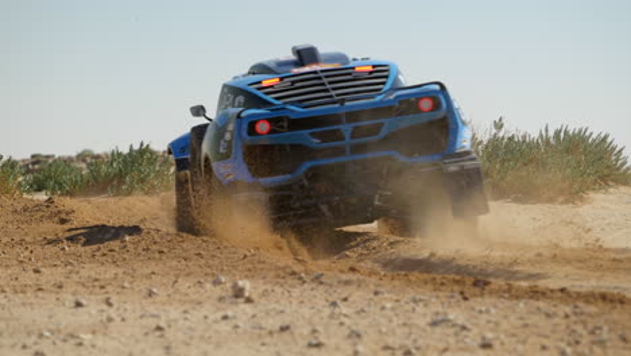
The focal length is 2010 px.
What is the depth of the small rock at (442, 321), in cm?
1164.8
